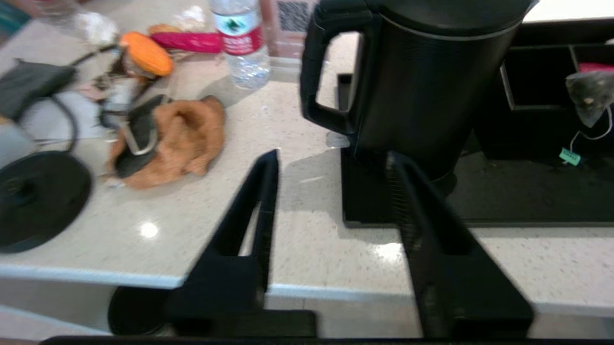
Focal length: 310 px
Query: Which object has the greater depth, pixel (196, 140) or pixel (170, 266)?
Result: pixel (196, 140)
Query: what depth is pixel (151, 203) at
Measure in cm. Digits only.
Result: 37.2
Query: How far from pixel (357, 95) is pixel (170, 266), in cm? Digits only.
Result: 26.3
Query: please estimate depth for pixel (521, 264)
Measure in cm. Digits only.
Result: 30.6
